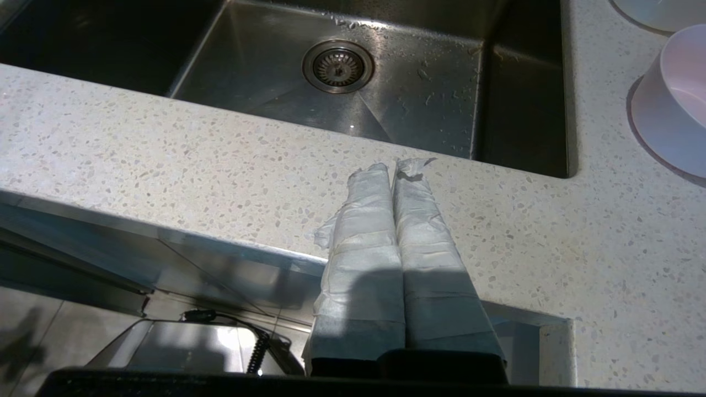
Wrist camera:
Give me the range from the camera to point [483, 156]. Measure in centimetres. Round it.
50 centimeters

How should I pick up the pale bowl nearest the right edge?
Grip it gently by the rim

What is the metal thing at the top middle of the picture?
It is a stainless steel sink with a round drain.

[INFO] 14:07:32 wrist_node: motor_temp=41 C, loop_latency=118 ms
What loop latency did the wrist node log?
118 ms

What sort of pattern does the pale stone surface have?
Small scattered speckles

